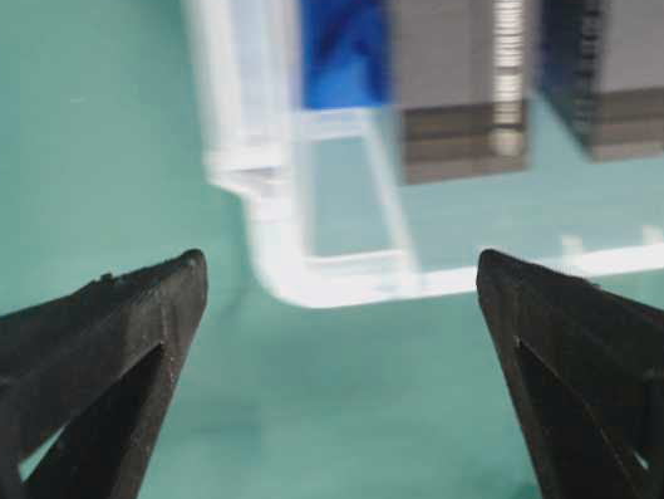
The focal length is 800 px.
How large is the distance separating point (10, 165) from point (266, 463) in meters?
0.266

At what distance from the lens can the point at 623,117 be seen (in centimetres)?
31.9

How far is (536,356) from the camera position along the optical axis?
132 millimetres

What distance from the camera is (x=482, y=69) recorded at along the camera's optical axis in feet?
1.004

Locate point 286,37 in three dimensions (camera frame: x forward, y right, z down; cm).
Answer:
(28.6, -1.6, -7.5)

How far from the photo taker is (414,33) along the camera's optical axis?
0.974 ft

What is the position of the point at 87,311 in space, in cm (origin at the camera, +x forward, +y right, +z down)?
(12.4, -3.7, 0.9)

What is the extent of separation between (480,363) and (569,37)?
261 mm

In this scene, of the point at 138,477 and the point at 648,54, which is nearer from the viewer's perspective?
the point at 138,477

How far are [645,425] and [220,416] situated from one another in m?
0.469

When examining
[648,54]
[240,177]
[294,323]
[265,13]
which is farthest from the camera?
[294,323]

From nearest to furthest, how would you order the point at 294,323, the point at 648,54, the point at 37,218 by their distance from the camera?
1. the point at 648,54
2. the point at 37,218
3. the point at 294,323

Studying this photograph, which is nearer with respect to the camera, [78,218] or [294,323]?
[78,218]

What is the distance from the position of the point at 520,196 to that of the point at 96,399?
0.812ft

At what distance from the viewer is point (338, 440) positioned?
557mm

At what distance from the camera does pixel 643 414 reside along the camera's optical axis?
0.091 m

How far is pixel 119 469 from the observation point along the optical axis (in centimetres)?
12.9

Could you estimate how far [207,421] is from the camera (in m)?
0.539

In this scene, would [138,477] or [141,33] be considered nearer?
[138,477]

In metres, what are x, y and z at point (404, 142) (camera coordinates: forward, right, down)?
(0.320, 0.029, -0.042)

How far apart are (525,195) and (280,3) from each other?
0.427ft

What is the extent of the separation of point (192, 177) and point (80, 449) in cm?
32.1

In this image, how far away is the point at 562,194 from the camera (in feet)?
1.086
